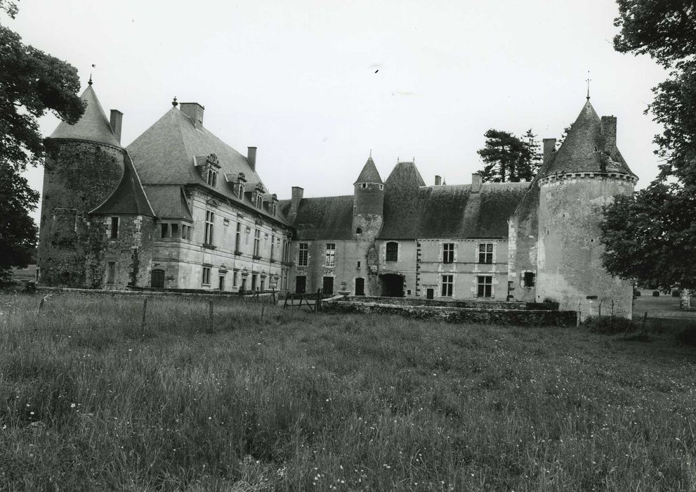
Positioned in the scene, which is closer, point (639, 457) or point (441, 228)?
point (639, 457)

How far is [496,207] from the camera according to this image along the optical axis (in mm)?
36188

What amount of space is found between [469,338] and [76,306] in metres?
10.4

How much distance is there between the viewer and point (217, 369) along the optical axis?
7016 mm

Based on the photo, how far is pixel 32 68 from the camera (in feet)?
65.8

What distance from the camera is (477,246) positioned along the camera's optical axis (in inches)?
1399

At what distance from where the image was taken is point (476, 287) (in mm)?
35469

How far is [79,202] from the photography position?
26.4 meters

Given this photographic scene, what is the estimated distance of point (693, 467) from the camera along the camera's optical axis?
180 inches

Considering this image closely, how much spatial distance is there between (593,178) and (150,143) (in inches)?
968

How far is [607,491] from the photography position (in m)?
4.12

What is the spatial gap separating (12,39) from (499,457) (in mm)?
22260

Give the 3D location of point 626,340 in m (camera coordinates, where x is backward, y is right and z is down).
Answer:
(-16.75, 9.30, 3.16)

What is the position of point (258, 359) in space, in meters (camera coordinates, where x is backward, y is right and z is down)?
(-8.49, -1.51, 1.92)

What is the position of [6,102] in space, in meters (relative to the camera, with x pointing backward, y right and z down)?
(-20.86, -14.21, -5.95)

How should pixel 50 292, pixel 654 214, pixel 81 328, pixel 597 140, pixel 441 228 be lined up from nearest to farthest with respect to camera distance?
pixel 81 328 → pixel 654 214 → pixel 50 292 → pixel 597 140 → pixel 441 228

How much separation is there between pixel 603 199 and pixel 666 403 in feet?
60.8

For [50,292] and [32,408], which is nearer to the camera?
[32,408]

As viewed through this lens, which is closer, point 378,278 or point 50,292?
point 50,292

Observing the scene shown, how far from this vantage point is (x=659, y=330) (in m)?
18.9

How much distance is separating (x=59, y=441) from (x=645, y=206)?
1344cm

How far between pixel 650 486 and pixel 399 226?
111 ft

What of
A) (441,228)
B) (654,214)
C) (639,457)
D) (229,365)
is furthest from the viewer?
(441,228)
